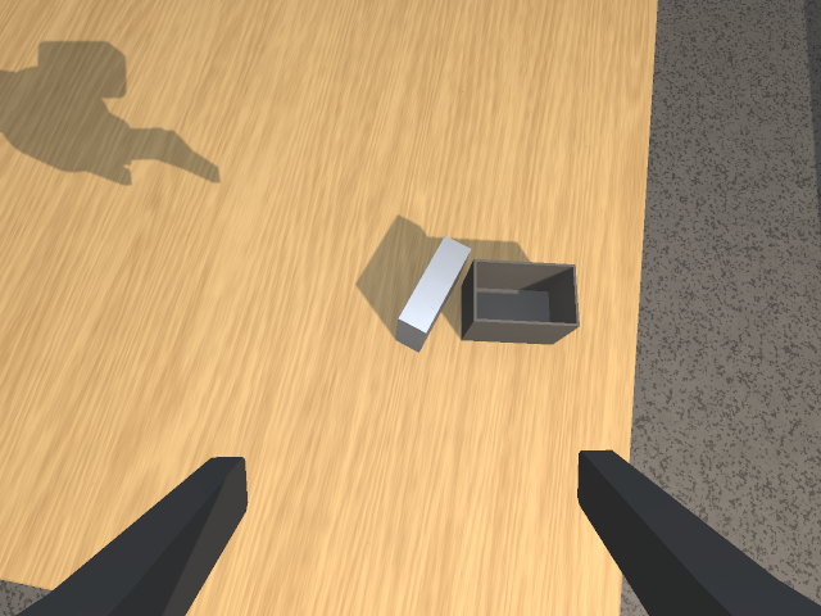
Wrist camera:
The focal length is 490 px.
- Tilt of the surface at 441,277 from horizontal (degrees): 0
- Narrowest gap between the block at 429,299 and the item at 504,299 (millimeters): 6
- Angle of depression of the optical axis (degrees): 72
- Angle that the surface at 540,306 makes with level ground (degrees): 0
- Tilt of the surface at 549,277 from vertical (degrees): 0
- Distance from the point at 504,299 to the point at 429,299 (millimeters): 124
